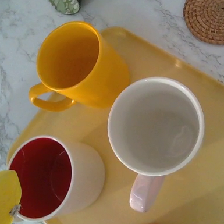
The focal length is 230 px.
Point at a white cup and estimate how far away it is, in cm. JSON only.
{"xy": [156, 125], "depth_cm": 27.8}
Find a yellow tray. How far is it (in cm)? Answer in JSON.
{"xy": [179, 62], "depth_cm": 29.7}
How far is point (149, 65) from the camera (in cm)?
31.6
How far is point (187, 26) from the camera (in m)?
0.319
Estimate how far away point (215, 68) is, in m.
0.289
